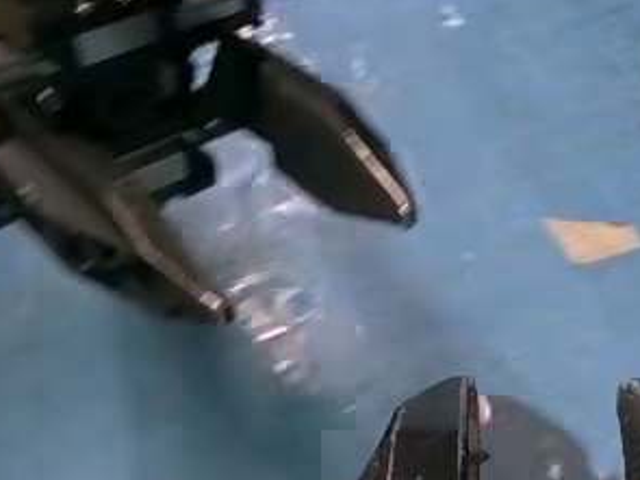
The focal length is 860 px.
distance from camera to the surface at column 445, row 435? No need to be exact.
approx. 8 centimeters

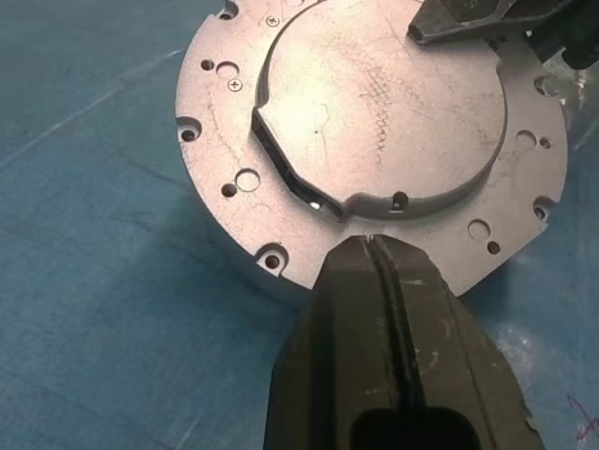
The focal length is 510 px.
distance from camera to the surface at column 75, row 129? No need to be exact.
approx. 18 centimeters

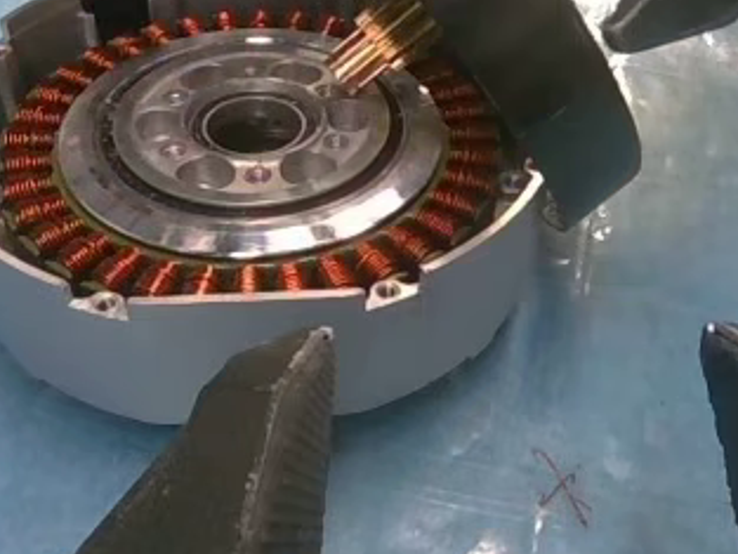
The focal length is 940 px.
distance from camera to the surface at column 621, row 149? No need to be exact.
approx. 12 centimeters

